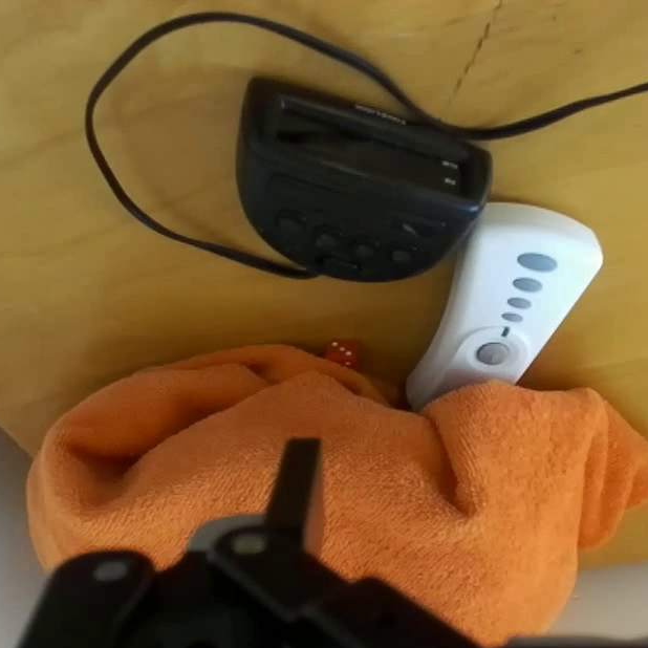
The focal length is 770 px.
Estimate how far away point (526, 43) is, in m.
0.286
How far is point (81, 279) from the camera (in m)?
0.362
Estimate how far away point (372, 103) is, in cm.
30.1
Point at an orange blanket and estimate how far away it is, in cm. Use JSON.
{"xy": [426, 492], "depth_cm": 30.8}
